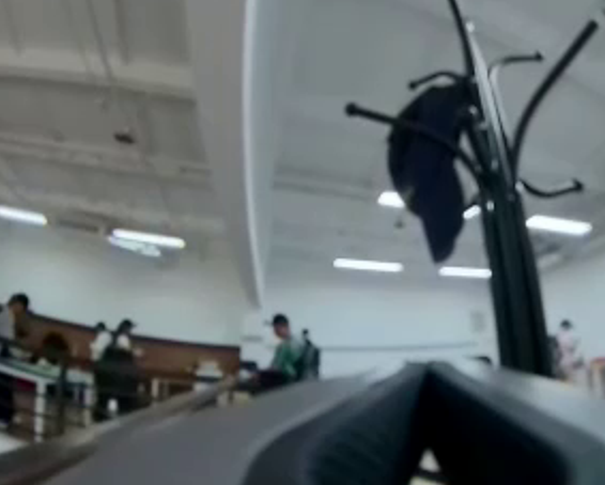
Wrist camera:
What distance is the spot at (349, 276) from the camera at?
About 6.246 m
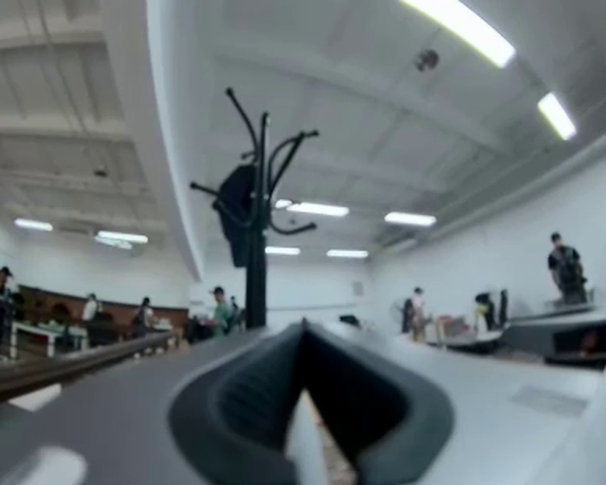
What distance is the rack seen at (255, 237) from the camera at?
About 0.512 m
